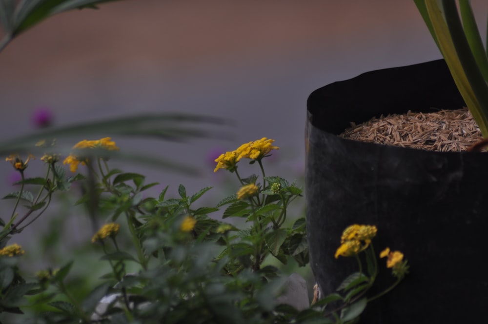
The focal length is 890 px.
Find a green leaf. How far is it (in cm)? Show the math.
Location: (118, 256)
Edges: (101, 256), (136, 260)
Size in pixels = √((136 − 101)² + (260 − 256)²) = 35 px
Real size ≈ 2.7 cm
Depth = focal length × real size / size in pixels = 890 × 2.7 / 35 = 68.7 cm
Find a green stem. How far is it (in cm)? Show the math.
Location: (136, 242)
Edges: (127, 213), (145, 270)
Size in pixels = √((145 − 127)² + (270 − 213)²) = 60 px
Real size ≈ 4.9 cm
Depth = focal length × real size / size in pixels = 890 × 4.9 / 60 = 72.7 cm
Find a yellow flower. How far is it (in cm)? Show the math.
Location: (88, 145)
Edges: (63, 164), (111, 139)
Size in pixels = √((111 − 63)² + (164 − 139)²) = 54 px
Real size ≈ 4.8 cm
Depth = focal length × real size / size in pixels = 890 × 4.8 / 54 = 79.1 cm
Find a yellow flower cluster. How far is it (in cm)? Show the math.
Location: (245, 153)
Edges: (213, 170), (274, 141)
Size in pixels = √((274 − 213)² + (170 − 141)²) = 68 px
Real size ≈ 6.1 cm
Depth = focal length × real size / size in pixels = 890 × 6.1 / 68 = 79.8 cm
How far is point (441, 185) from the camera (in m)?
0.67
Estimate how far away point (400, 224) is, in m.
0.69
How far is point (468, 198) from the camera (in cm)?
66.9
